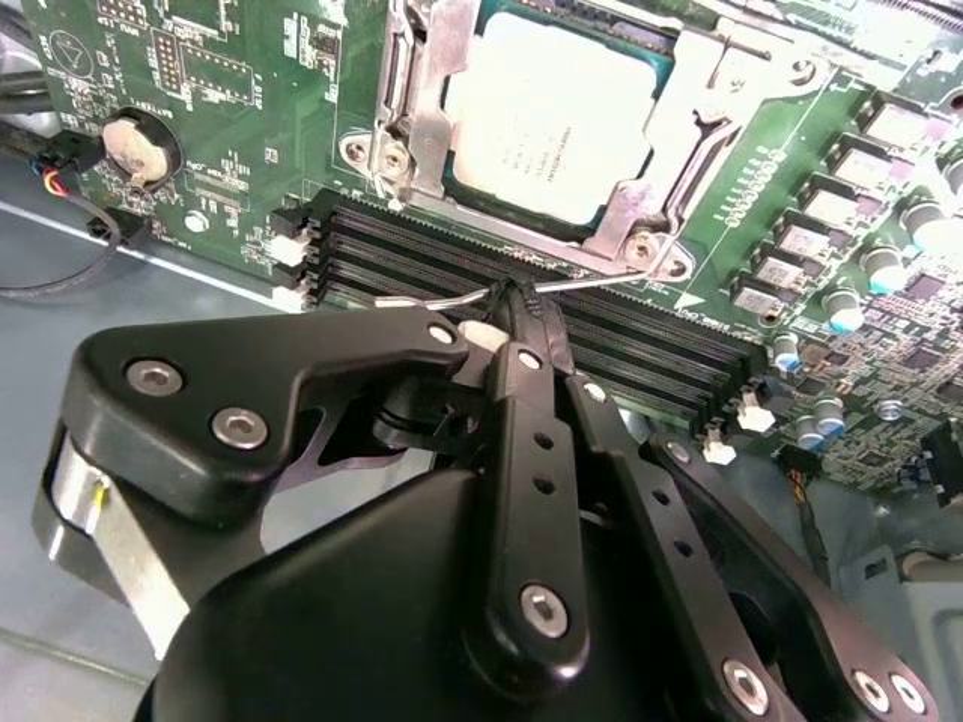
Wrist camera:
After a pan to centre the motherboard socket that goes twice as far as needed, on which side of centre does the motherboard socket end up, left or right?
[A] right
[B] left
B
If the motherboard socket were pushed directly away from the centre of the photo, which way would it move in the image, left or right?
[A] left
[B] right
B
